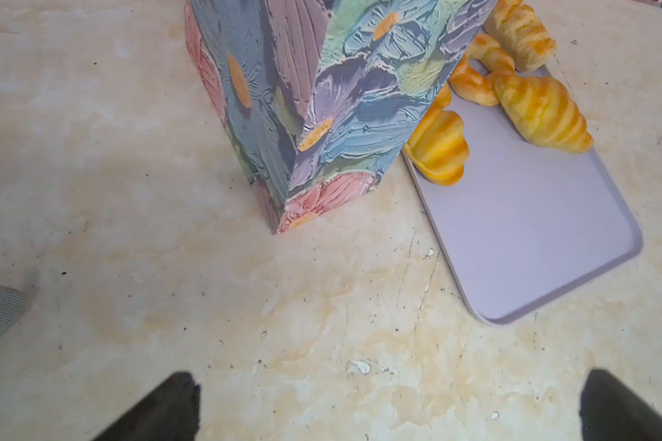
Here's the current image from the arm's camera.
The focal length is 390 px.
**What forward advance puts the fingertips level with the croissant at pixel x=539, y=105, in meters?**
about 0.375 m

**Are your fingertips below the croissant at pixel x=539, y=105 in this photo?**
yes

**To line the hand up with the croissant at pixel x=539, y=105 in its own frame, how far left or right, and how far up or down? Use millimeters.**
right 178 mm; down 54 mm

